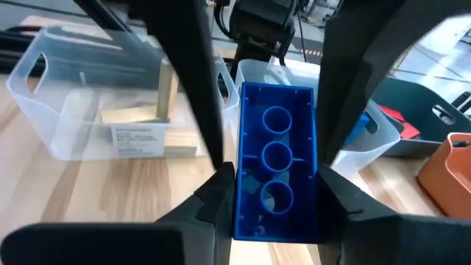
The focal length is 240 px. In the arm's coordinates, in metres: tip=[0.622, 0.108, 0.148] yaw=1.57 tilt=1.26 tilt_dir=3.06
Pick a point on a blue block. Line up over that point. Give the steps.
Blue block: pixel (276, 169)
Where the gripper would land: (262, 173)
Gap right in the image ≈ 0.003 m
Gap up in the image ≈ -0.005 m
Image right, in the arm's axes = (cos(yaw), sin(yaw)) = (cos(1.57), sin(1.57)) = (0.001, 1.000)
Image up, in the arm's axes = (-sin(yaw), cos(yaw)) = (-1.000, 0.001)
Move = gap right × image right + gap up × image up = 0.003 × (0.001, 1.000) + (-0.005) × (-1.000, 0.001) = (0.005, 0.003) m
New position = tip + move = (0.622, 0.108) + (0.005, 0.003) = (0.627, 0.111) m
Length of the move = √(0.005² + 0.003²) = 0.006 m
Lined up before the move (within 0.02 m)? 0.006 < 0.02, so yes
